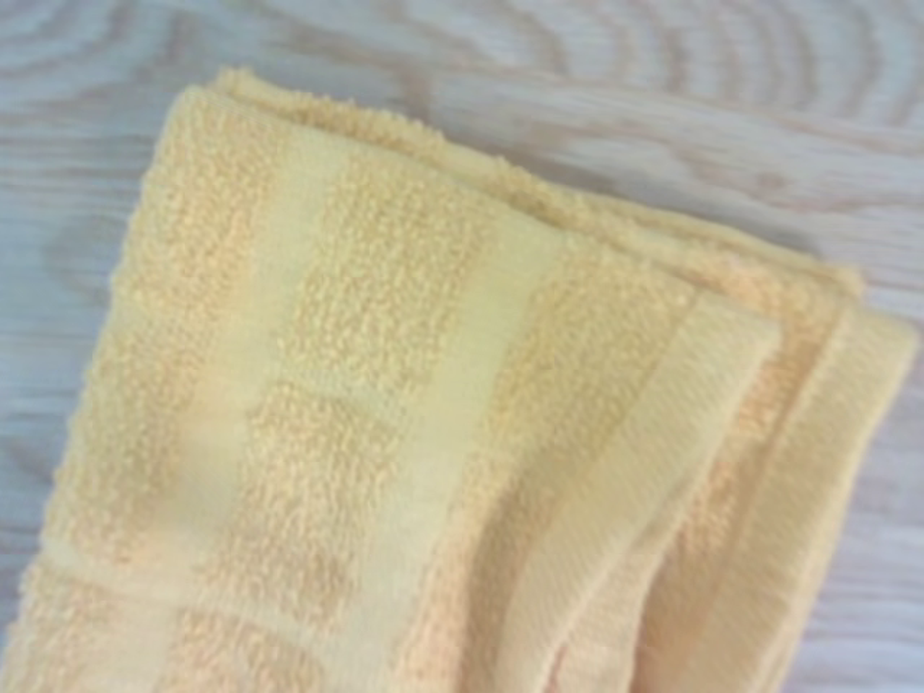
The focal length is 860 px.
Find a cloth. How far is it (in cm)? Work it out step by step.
Location: (438, 419)
Edge pixels: (88, 370), (818, 585)
Size in pixels = sqrt((818 - 88)^2 + (585 - 370)^2) = 761 px
Actual size: about 16.7 cm
Distance from the camera = focal length * actual size / size in pixels = 860 * 16.7 / 761 = 18.9 cm
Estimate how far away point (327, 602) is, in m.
0.181
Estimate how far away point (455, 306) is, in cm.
18.4
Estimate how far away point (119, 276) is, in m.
0.187
